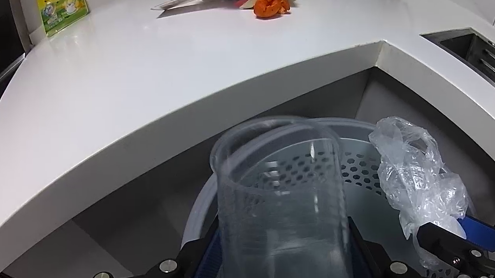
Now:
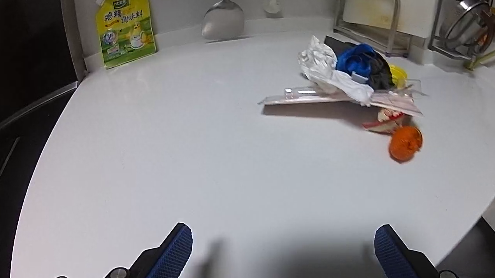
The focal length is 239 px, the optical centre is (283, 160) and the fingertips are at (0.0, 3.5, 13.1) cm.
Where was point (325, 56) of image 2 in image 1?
out of view
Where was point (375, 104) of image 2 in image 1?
out of view
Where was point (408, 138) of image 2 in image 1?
out of view
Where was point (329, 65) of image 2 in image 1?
out of view
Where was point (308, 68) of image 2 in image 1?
out of view
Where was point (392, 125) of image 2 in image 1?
out of view
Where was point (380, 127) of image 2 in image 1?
[249, 2]
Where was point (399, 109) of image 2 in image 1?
out of view
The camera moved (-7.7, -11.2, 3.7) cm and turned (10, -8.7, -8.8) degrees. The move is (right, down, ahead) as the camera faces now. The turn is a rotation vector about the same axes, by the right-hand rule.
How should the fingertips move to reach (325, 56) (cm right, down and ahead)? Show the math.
In image 1: out of view, so can't triangulate
Depth by eye: about 25.8 cm
Right of the camera: about 4.9 cm
Down from the camera: about -12.1 cm
From the fingertips = (right, down, depth) - fingertips = (4.9, -12.1, 25.8) - (0.0, 3.5, 13.1) = (4.9, -15.6, 12.7) cm
Between the fingers? no
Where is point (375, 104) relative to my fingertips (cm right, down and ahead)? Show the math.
In image 1: out of view, so can't triangulate
Depth by eye: about 22.5 cm
Right of the camera: about 9.3 cm
Down from the camera: about -5.7 cm
From the fingertips = (right, down, depth) - fingertips = (9.3, -5.7, 22.5) - (0.0, 3.5, 13.1) = (9.3, -9.2, 9.4) cm
Between the fingers? no
